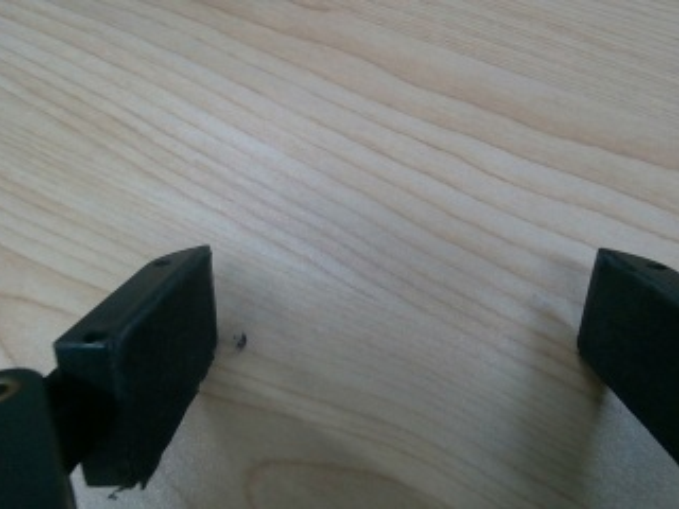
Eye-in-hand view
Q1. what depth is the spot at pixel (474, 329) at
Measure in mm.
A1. 103 mm

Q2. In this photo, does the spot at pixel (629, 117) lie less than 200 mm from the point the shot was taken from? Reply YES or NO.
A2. YES

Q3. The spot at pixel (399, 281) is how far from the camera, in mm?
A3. 109 mm

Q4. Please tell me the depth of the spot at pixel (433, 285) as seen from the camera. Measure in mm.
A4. 108 mm

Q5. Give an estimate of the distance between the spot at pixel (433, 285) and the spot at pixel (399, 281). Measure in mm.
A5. 8 mm

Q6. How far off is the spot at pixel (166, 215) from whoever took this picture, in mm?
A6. 119 mm

